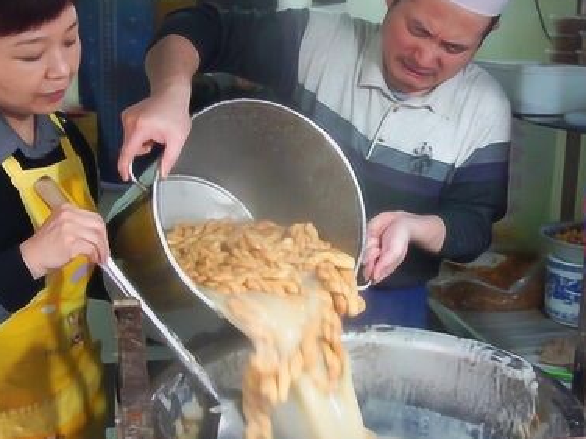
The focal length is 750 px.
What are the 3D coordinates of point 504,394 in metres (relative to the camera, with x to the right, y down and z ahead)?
(0.32, 0.27, 1.13)

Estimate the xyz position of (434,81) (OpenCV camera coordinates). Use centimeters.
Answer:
(29, -28, 152)

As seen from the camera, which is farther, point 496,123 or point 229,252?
point 496,123

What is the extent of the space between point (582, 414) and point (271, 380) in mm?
409

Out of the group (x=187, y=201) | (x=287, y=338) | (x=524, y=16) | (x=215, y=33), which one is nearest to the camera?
(x=287, y=338)

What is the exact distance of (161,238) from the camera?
926mm

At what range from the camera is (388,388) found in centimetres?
126

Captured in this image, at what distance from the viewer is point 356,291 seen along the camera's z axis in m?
1.09

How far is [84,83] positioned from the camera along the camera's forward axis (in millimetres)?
3745

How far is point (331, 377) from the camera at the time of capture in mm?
1075

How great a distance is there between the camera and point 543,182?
2608mm

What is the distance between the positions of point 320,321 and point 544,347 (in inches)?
37.9

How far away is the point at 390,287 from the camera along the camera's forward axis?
5.44 ft

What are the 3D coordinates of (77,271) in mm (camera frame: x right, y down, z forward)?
(-344, 84, 1225)

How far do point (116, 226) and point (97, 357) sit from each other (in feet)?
1.09

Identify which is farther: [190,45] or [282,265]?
[190,45]

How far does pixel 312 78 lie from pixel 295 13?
0.16 metres

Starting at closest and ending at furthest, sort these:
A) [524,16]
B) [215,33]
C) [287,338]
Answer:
[287,338], [215,33], [524,16]

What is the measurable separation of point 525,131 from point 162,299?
1846 millimetres

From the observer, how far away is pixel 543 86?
1.82 meters

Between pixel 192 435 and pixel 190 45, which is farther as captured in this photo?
pixel 190 45

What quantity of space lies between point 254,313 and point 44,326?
36 cm

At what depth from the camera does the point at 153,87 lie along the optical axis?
1269 millimetres
